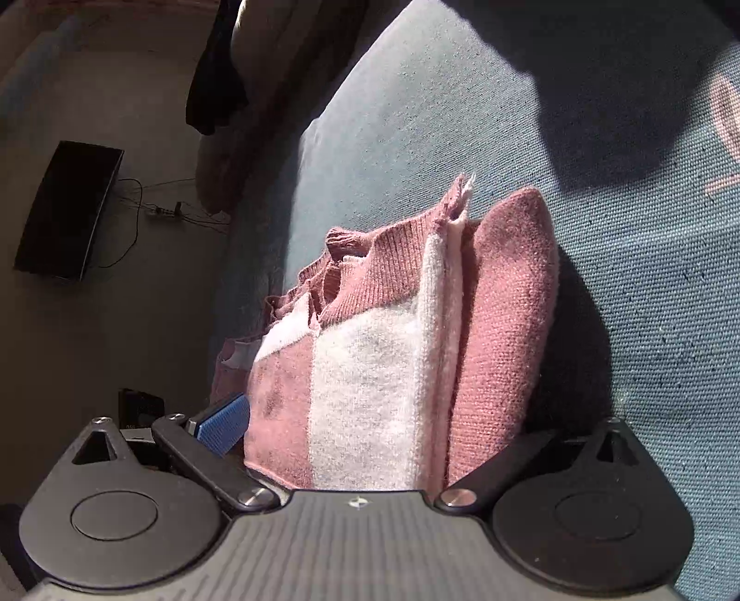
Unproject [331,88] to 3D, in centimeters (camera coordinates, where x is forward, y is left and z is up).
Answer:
(35.2, 3.5, 27.8)

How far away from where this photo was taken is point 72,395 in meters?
1.209

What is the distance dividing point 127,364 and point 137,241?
60.5 cm

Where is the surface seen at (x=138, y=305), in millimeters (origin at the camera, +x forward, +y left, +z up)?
(1426, 1072, 58)

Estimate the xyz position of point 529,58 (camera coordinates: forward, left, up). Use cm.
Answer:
(10.7, -7.5, 11.5)

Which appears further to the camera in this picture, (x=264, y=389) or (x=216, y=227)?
(x=216, y=227)

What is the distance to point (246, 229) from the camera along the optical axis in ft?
2.207

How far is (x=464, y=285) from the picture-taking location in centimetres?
11.1

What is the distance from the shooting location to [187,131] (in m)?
1.553

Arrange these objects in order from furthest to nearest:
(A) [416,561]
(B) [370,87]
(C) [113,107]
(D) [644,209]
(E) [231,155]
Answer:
(C) [113,107] → (E) [231,155] → (B) [370,87] → (D) [644,209] → (A) [416,561]

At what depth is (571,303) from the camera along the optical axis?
0.292 feet

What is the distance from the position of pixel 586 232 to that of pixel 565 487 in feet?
0.249

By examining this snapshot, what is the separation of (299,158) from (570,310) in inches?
15.61

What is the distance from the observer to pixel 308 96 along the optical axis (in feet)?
1.445

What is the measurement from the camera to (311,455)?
6.96 inches

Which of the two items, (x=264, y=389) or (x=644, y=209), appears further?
(x=264, y=389)

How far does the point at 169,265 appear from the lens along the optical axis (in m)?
1.505

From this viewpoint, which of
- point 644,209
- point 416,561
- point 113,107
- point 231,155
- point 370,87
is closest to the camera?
point 416,561

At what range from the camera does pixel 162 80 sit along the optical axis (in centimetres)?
146.4

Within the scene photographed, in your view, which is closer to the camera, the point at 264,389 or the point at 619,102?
the point at 619,102

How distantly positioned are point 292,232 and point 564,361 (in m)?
0.322

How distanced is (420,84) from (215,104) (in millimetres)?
624

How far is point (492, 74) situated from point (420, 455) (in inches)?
6.74
